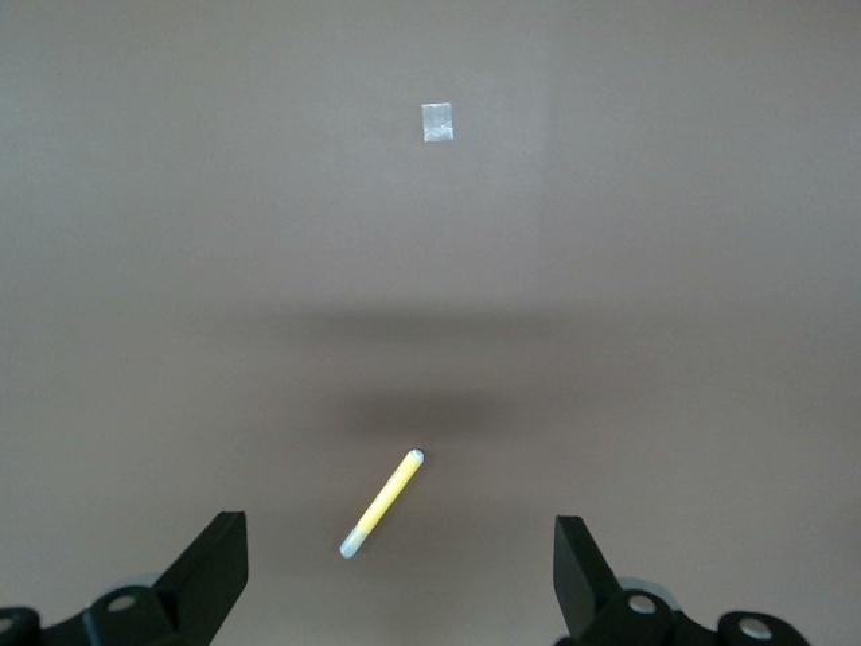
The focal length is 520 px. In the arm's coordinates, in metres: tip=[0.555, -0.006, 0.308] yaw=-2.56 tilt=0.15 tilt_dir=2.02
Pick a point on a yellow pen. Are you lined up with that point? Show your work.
Yellow pen: at (384, 505)
Going straight down, the gripper lands at: (429, 315)
Gap right in the image ≈ -0.048 m
Gap up in the image ≈ -0.182 m
Image right, in the arm's axes = (cos(yaw), sin(yaw)) = (cos(-2.56), sin(-2.56)) = (-0.836, -0.549)
Image up, in the arm's axes = (-sin(yaw), cos(yaw)) = (0.549, -0.836)
Move = gap right * image right + gap up * image up = -0.048 * (-0.836, -0.549) + (-0.182) * (0.549, -0.836) = (-0.060, 0.179) m
Goal = tip + move = (0.555, -0.006) + (-0.060, 0.179) = (0.495, 0.173) m
Distance to move = sqrt((-0.060)^2 + 0.179^2) = 0.189 m
Lined up (within 0.02 m)? 0.189 >= 0.02, so no
